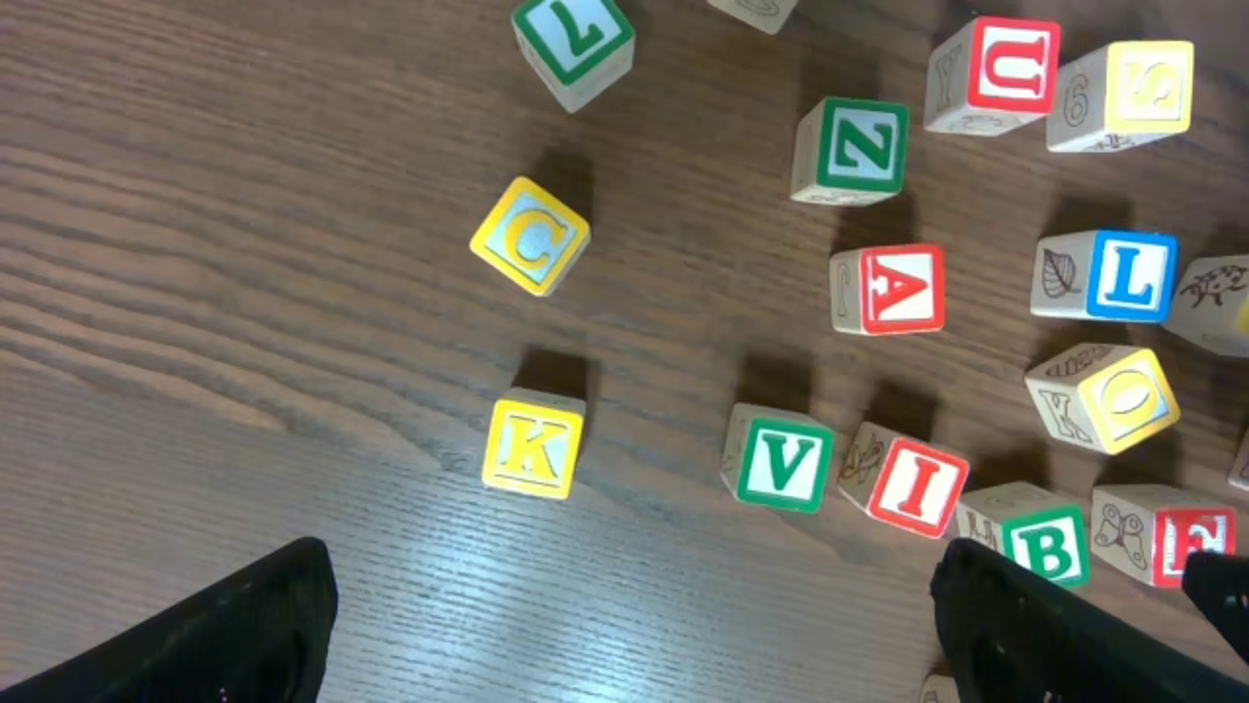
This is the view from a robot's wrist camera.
[request] Does a 20 mm opening suffice to grasp the red-faced cube at (886, 280) across its width?
[reply] No.
[request] How about the yellow-faced cube at (531, 241), does it exceed 16 mm across?
[reply] Yes.
[request] what depth is the red-faced cube at (886, 280) at
Report lengths in mm. Roughly is fine.
[reply] 214
[request] Find the depth of the yellow-faced cube at (531, 241). Report lengths in mm. Roughly is fine.
[reply] 209
